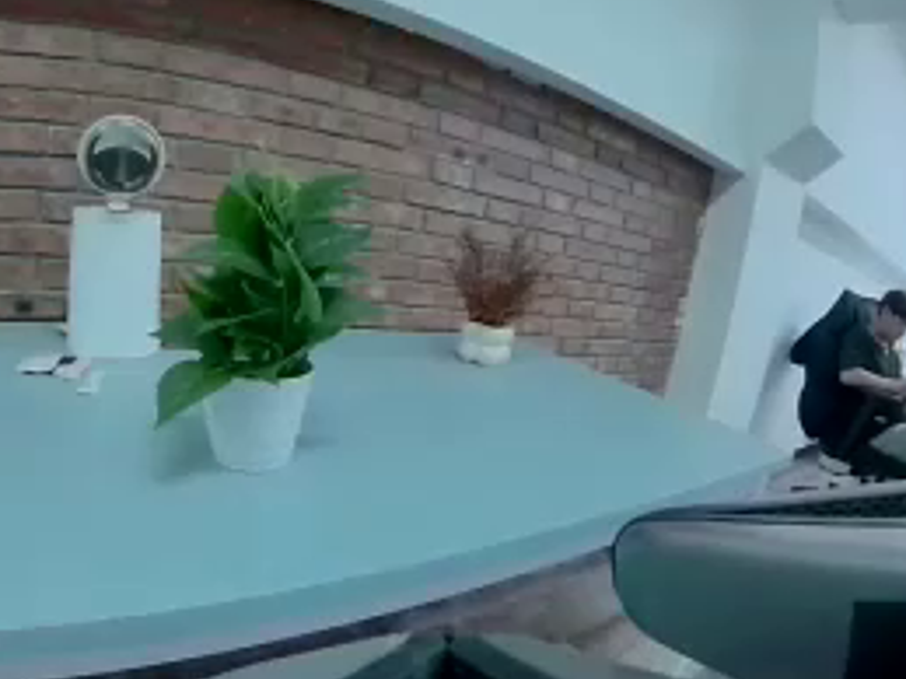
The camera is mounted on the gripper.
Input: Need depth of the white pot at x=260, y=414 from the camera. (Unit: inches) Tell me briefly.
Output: Looks like 17.3 in.
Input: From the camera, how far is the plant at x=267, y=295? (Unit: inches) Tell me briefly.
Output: 15.6 in from the camera.
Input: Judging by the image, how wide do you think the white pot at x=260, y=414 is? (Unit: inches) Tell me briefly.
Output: Just about 3.0 in.
